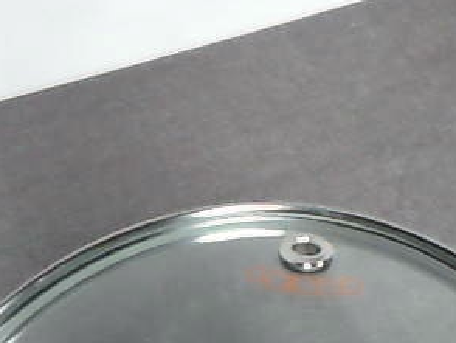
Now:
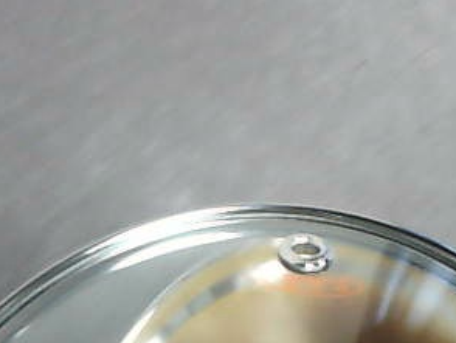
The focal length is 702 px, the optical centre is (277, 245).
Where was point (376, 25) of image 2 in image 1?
out of view
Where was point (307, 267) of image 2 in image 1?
moved
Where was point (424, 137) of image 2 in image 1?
out of view
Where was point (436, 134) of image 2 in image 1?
out of view
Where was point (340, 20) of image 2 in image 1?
out of view
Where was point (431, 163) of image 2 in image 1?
out of view
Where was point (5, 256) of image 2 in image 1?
out of view
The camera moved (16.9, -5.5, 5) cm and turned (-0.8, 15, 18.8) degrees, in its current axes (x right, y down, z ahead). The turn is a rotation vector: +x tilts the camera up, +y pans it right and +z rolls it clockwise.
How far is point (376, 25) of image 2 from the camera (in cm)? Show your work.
In image 1: out of view, so can't triangulate
Estimated depth ≈ 57.4 cm
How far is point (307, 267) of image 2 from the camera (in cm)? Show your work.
In image 1: it moved, so can't triangulate
Estimated depth ≈ 17.6 cm
